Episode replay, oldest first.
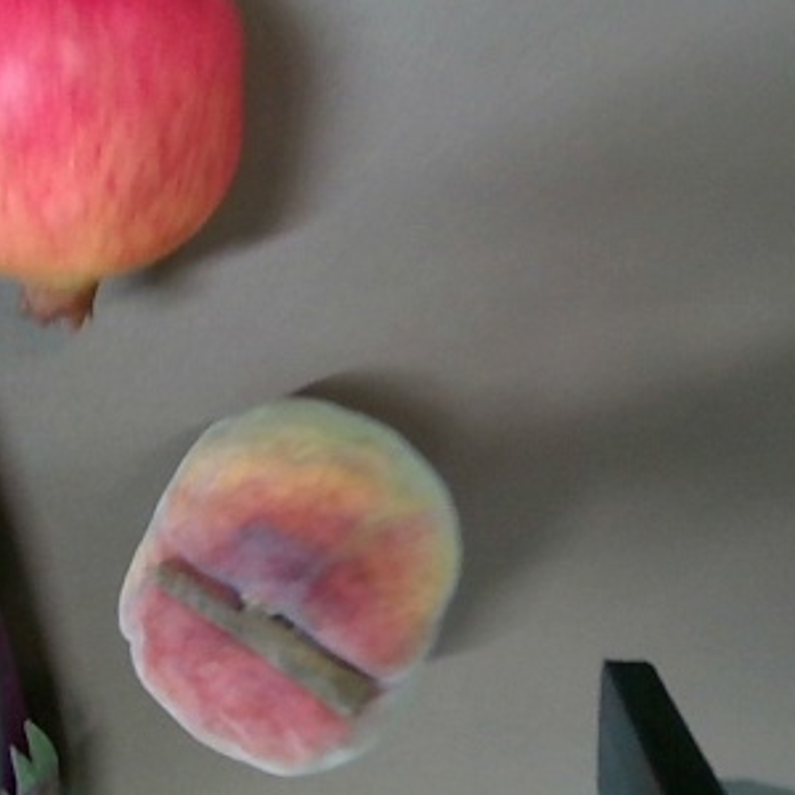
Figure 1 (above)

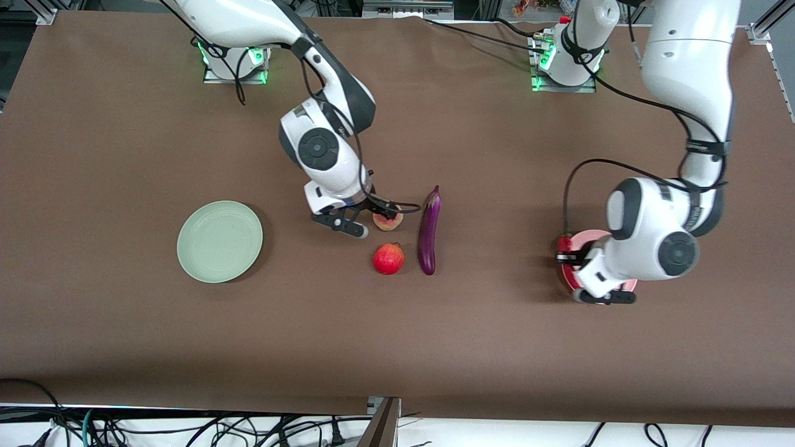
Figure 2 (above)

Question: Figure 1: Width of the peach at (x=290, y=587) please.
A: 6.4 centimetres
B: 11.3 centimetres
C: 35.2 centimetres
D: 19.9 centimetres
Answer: A

